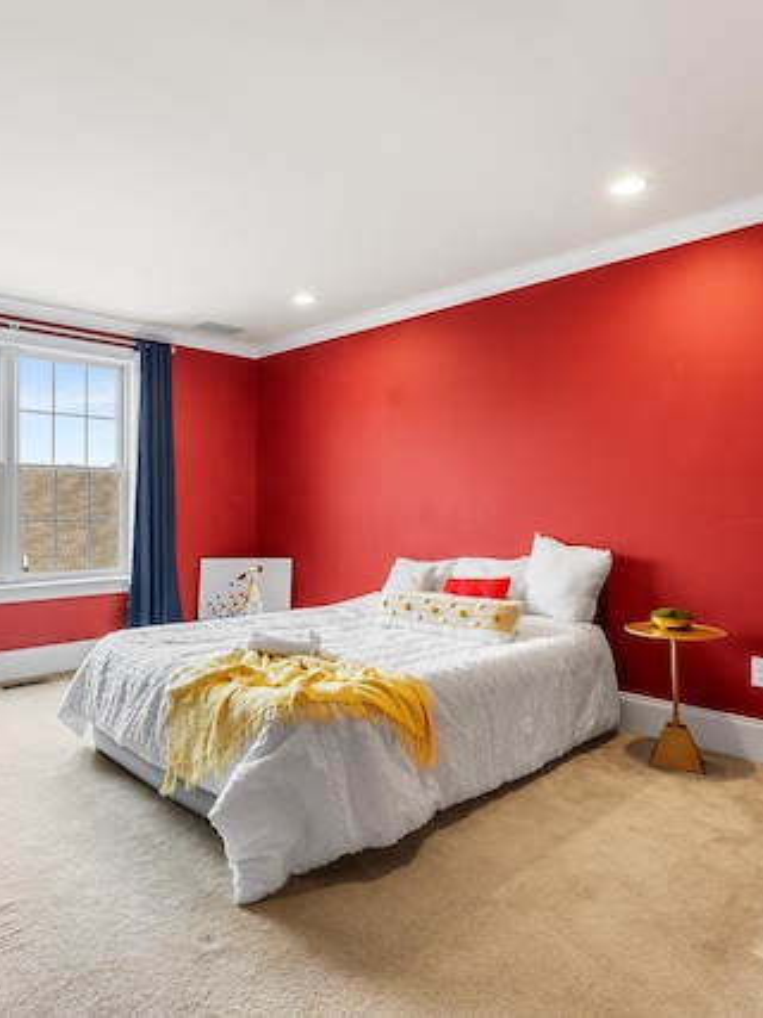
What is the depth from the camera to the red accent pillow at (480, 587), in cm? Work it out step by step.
Edge pixels: (442, 587), (510, 587)
Actual size across the line of sight ~ 36.0 cm
Apparent size = 510 - 442 = 68 px
Focal length ~ 710 px
Depth = focal length * actual size / apparent size = 710 * 36.0 / 68 = 375.9 cm
